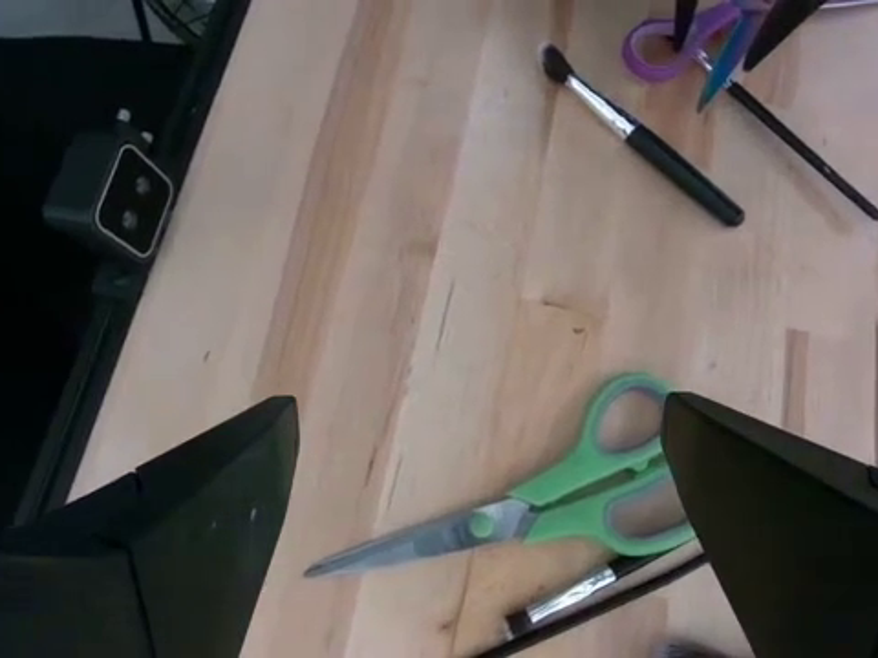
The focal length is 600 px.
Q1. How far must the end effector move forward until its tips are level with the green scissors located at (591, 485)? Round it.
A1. approximately 5 inches

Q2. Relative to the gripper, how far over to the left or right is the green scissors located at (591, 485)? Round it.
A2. right 2 inches

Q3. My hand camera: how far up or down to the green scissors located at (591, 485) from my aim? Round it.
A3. down 4 inches

